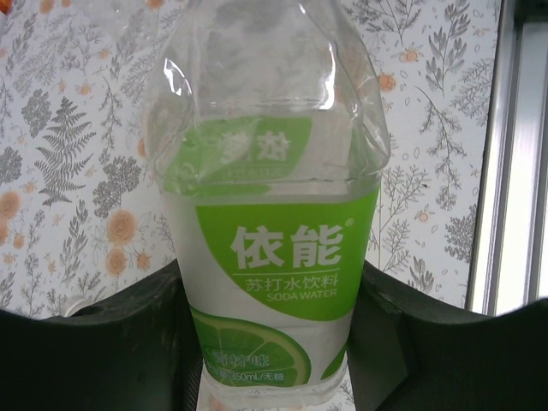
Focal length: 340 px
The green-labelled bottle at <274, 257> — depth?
Looks like 8.0 cm.

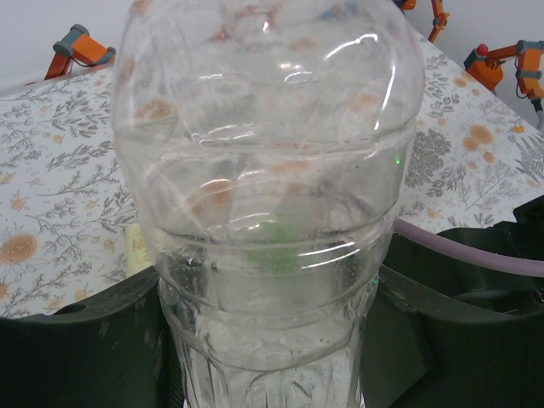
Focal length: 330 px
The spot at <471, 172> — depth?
Looks like 57.5 cm.

